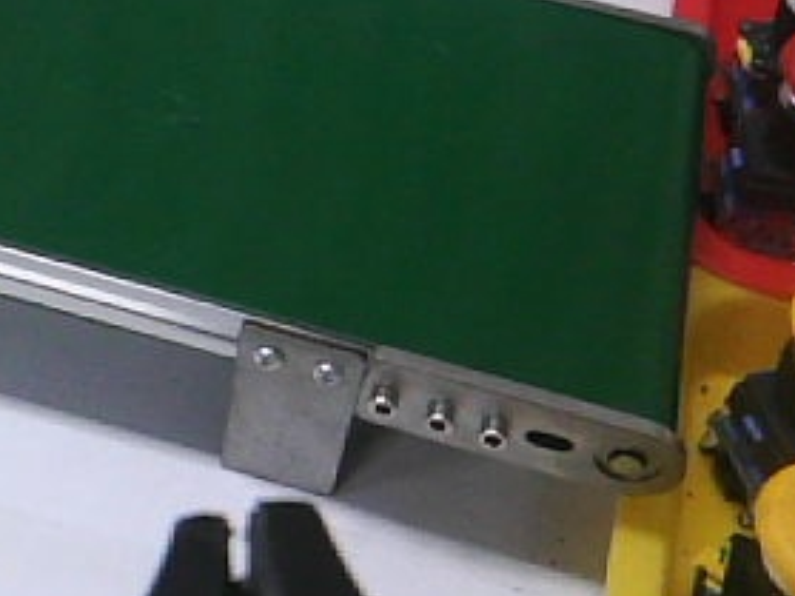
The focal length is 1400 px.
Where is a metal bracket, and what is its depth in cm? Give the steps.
Location: (297, 383)
Endpoints: (233, 394), (352, 423)
Size in the image = √((352 − 233)² + (423 − 394)²) = 122 px
Real size ≈ 3.3 cm
Distance = focal length × real size / size in the image = 1400 × 3.3 / 122 = 37.9 cm
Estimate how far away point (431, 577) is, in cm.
38.9
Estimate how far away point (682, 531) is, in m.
0.401
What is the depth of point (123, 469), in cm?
40.3
